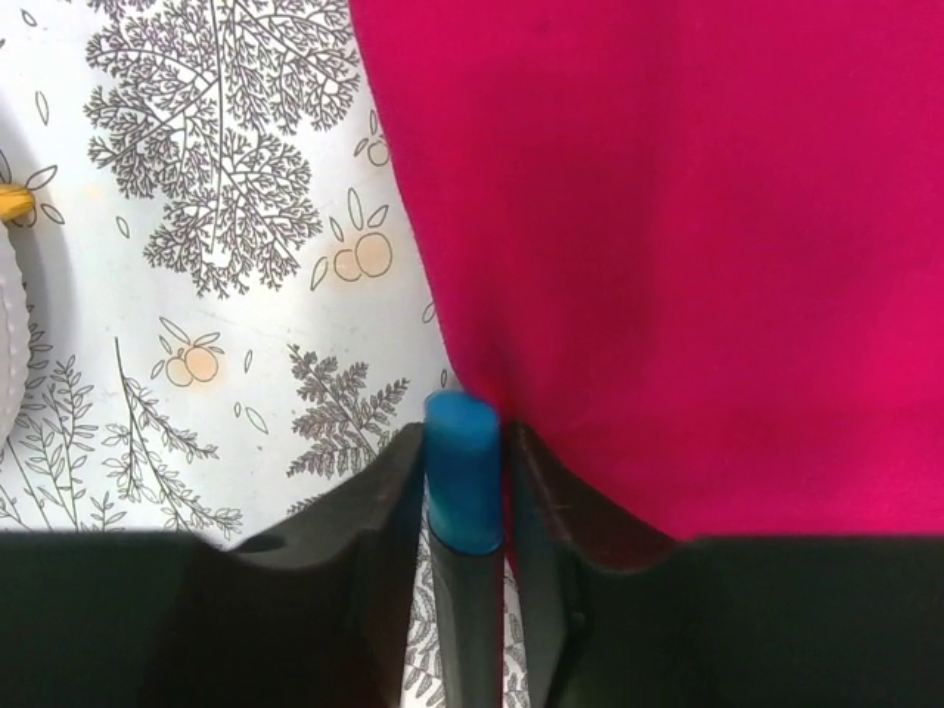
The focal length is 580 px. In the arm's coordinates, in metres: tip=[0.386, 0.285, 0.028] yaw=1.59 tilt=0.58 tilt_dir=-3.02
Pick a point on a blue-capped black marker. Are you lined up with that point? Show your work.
Blue-capped black marker: at (463, 428)
Going straight down, the gripper lands at: (467, 434)
Error right in the picture ≈ 0.000 m
Error up in the picture ≈ 0.010 m
Picture right, in the arm's axes = (cos(yaw), sin(yaw)) = (cos(1.59), sin(1.59)) = (-0.019, 1.000)
Picture up, in the arm's axes = (-sin(yaw), cos(yaw)) = (-1.000, -0.019)
Move = error right × picture right + error up × picture up = 0.000 × (-0.019, 1.000) + 0.010 × (-1.000, -0.019) = (-0.010, 0.000) m
Goal = tip + move = (0.386, 0.285) + (-0.010, 0.000) = (0.376, 0.285) m
Distance to move = √((-0.010)² + 0.000²) = 0.010 m
Lined up (within 0.02 m)? 0.010 < 0.02, so yes
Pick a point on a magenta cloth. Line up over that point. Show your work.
Magenta cloth: at (673, 199)
Going straight down, the gripper lands at: (467, 434)
Error right in the picture ≈ 0.044 m
Error up in the picture ≈ 0.059 m
Picture right, in the arm's axes = (cos(yaw), sin(yaw)) = (cos(1.59), sin(1.59)) = (-0.019, 1.000)
Picture up, in the arm's axes = (-sin(yaw), cos(yaw)) = (-1.000, -0.019)
Move = error right × picture right + error up × picture up = 0.044 × (-0.019, 1.000) + 0.059 × (-1.000, -0.019) = (-0.060, 0.043) m
Goal = tip + move = (0.386, 0.285) + (-0.060, 0.043) = (0.326, 0.328) m
Distance to move = √((-0.060)² + 0.043²) = 0.074 m
Lined up to begin with (within 0.02 m)? 0.074 ≥ 0.02, so no
